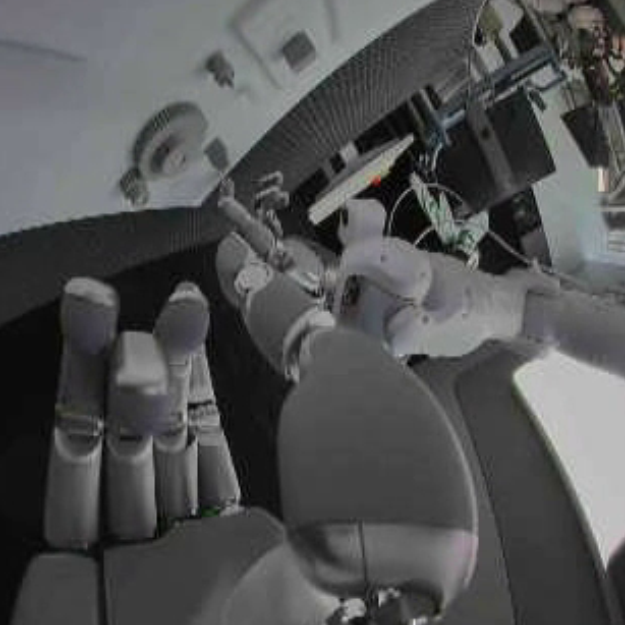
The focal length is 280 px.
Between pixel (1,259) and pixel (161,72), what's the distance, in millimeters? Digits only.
154
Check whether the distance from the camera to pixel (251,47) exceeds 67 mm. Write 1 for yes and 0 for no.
1
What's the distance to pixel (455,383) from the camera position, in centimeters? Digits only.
222.9
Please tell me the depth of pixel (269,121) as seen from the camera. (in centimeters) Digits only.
28.7
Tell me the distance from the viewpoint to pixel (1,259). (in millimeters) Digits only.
108
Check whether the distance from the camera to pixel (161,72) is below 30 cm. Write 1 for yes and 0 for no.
1
